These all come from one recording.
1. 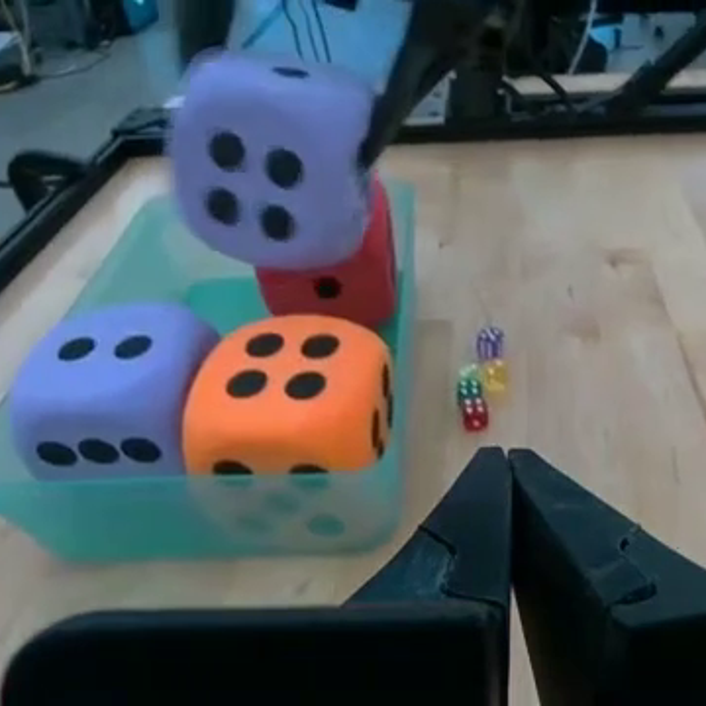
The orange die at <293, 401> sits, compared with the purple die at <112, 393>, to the right in the photo.
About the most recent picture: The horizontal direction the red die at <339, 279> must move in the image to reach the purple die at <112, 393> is left.
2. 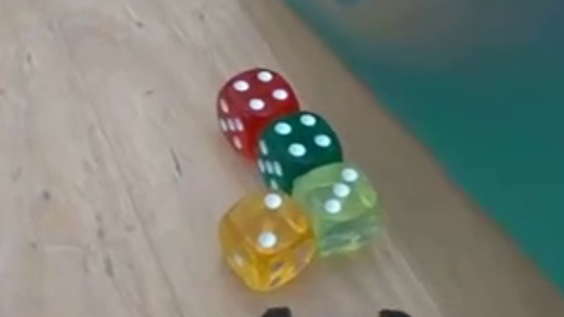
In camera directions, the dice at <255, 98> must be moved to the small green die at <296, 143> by 8 millimetres right, 10 millimetres down and 6 millimetres back.
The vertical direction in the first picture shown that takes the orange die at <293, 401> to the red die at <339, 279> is up.
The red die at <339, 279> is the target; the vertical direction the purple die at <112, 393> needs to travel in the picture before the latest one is up.
